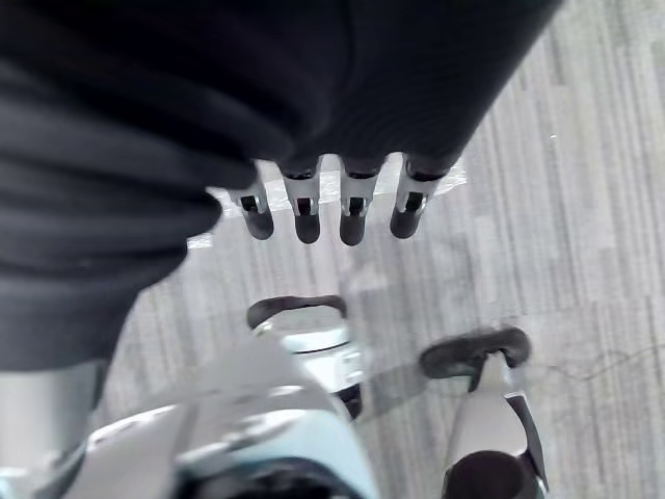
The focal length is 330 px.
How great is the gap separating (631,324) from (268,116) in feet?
2.35

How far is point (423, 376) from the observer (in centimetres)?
58.2

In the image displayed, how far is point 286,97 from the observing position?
0.06 metres

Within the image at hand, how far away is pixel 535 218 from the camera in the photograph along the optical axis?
1.751ft

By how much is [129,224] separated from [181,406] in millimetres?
151

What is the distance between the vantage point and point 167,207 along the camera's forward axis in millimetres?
64

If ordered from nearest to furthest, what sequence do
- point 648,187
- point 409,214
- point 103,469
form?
1. point 103,469
2. point 409,214
3. point 648,187

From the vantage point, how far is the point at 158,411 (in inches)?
6.86

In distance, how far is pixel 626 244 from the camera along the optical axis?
523 mm

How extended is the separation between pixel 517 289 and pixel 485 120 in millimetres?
281

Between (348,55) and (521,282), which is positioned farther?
(521,282)

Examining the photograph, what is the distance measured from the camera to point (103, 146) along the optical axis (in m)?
0.05

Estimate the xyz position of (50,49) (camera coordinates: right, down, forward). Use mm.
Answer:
(-41, -34, 50)

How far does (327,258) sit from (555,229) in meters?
0.37

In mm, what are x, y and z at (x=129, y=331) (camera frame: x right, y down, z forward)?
(-367, 129, 644)

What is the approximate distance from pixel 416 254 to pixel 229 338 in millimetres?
375

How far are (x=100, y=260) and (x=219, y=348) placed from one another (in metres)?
0.59

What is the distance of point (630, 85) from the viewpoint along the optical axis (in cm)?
49.8

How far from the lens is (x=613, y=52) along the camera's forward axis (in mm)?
496

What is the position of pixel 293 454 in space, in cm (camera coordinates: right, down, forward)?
(-1.1, 9.3, 16.1)

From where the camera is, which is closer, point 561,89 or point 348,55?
point 348,55

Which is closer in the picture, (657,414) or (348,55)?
(348,55)

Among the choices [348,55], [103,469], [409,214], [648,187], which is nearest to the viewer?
[348,55]
